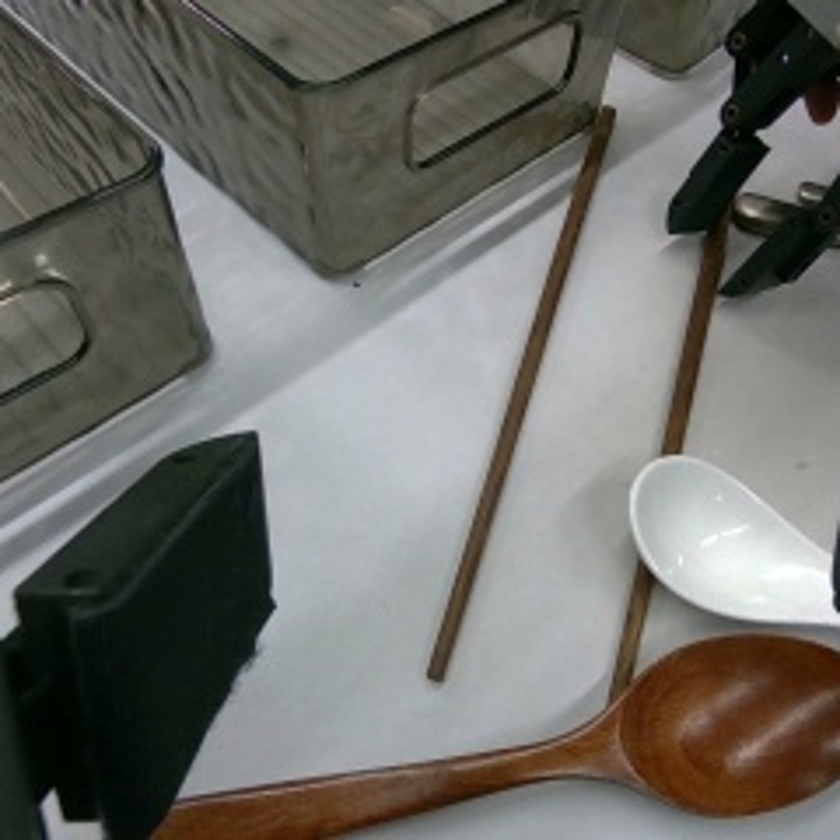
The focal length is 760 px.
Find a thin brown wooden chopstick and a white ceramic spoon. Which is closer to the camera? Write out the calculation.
Thin brown wooden chopstick: pixel (708, 281), depth ≈ 28.2 cm
White ceramic spoon: pixel (722, 551), depth ≈ 21.0 cm
Comparison: 21.0 < 28.2
Answer: white ceramic spoon
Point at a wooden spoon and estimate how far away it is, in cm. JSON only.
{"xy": [743, 726], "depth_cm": 18.6}
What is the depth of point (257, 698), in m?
0.191
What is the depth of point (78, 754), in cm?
6.5
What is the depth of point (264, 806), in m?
0.175
